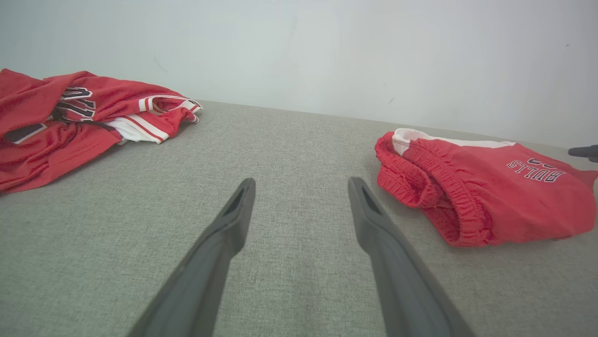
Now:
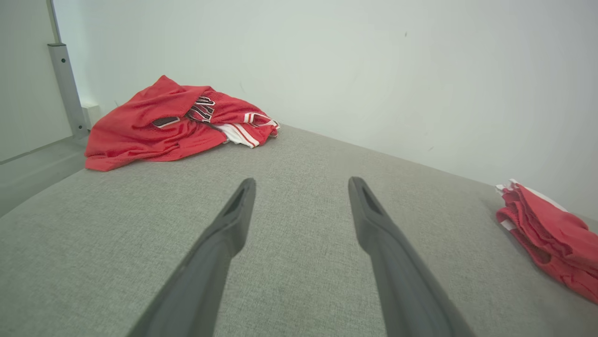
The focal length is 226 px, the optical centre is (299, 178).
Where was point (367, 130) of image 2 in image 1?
[318, 91]
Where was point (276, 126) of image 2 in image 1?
[194, 107]
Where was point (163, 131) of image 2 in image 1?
[24, 147]
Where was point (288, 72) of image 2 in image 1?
[209, 36]
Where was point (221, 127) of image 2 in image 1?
[112, 124]
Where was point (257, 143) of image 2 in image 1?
[165, 136]
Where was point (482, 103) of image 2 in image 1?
[439, 39]
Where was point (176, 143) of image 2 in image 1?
[46, 160]
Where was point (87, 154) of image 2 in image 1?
out of view
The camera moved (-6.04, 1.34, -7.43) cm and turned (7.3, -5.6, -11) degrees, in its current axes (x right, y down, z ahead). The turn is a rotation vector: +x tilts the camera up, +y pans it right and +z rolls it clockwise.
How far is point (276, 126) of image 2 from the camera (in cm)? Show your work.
In image 1: (194, 107)
Lens distortion: small
Without the rotation = (194, 107) rotated by (-7.3, 5.6, 11) degrees = (234, 124)
Disparity in x = 234 - 276 = -42 px
Pixels from centre = 234 - 299 = -65 px
Depth = (focal length · move right - pixels from centre · move ahead) / disparity = (226 · (-6.04) - (-65) · (-7.43)) / (-42) = (-1365.04 - 482.95) / (-42) = -1847.99 / (-42) = 44.0 cm
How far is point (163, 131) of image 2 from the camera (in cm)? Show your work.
In image 1: (24, 147)
Lens distortion: too large to triangulate
Estimated depth ≈ 33.1 cm
